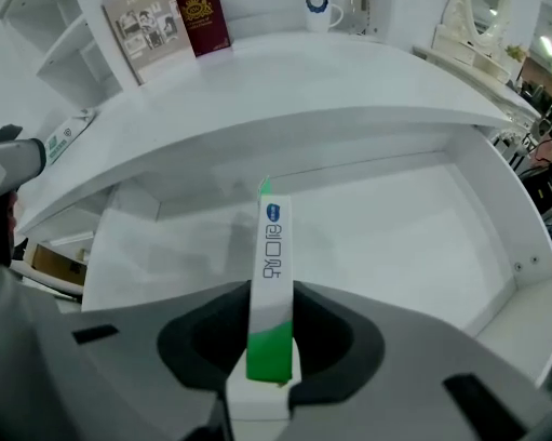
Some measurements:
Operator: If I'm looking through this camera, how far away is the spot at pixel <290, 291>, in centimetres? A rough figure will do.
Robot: Roughly 9 cm
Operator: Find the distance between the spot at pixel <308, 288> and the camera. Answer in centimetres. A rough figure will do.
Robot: Roughly 10 cm
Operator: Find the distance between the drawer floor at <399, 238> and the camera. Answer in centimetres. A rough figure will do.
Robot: Roughly 17 cm
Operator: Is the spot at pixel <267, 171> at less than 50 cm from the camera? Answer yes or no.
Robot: Yes
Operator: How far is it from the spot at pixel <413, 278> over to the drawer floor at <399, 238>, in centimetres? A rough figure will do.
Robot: Roughly 5 cm
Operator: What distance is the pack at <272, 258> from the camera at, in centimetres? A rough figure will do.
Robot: Roughly 10 cm
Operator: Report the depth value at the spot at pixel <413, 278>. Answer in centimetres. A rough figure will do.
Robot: Roughly 15 cm
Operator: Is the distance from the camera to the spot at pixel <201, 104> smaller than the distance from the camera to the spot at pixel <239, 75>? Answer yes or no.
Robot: Yes
